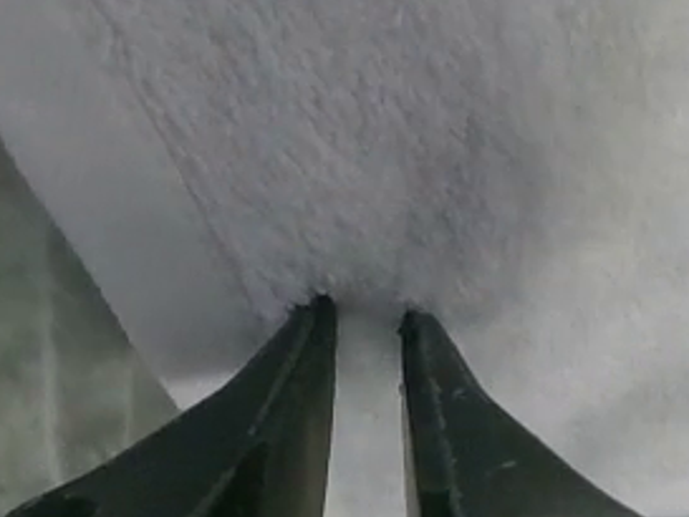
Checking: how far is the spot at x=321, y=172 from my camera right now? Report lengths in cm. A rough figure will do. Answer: Around 14 cm.
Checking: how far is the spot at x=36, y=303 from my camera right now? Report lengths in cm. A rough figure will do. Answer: Around 14 cm.
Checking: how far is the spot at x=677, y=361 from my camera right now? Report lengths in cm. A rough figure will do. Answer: Around 17 cm.
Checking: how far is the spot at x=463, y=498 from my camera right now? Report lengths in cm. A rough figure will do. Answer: Around 8 cm.
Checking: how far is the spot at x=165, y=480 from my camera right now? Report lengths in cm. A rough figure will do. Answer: Around 9 cm.
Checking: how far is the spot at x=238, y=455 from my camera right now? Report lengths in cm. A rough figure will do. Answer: Around 9 cm.
